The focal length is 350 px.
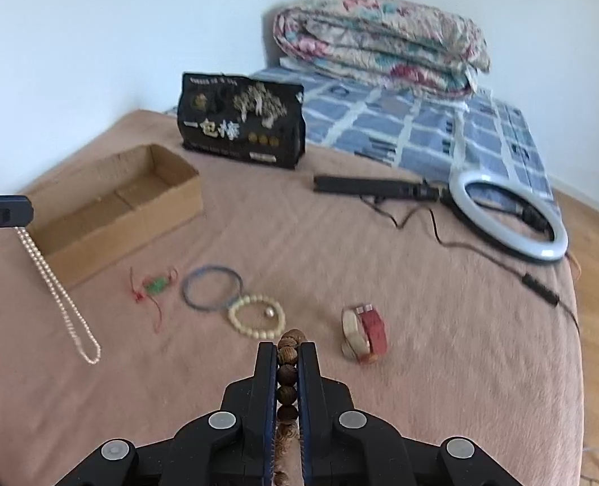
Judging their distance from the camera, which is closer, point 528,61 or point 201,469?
point 201,469

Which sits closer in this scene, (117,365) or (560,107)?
(117,365)

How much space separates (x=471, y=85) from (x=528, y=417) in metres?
1.013

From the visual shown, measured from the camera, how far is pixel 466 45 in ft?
2.774

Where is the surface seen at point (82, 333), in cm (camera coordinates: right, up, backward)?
(-24.3, -9.8, -32.6)

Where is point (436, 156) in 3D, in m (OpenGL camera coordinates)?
(0.305, 0.195, -0.720)

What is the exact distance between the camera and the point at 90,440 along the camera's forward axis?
24.0cm

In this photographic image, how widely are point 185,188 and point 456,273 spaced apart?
0.378m

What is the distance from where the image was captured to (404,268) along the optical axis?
43.4 cm

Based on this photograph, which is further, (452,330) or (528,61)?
(528,61)

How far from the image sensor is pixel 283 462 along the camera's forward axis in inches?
4.00

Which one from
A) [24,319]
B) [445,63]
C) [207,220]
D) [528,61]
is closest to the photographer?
[24,319]

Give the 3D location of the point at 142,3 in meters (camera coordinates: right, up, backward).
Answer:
(-0.360, 0.577, -0.618)

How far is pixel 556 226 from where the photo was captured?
20.49 inches

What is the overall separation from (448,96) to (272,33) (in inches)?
26.72

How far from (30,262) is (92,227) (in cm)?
11.3

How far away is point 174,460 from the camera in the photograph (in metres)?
0.060

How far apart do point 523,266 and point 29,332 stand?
68.7cm

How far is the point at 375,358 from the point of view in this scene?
0.307m

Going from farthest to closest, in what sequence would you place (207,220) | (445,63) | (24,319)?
(445,63), (207,220), (24,319)

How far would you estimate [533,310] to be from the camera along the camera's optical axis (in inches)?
15.37

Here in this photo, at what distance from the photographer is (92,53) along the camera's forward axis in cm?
57.1

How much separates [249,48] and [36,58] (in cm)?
76.9
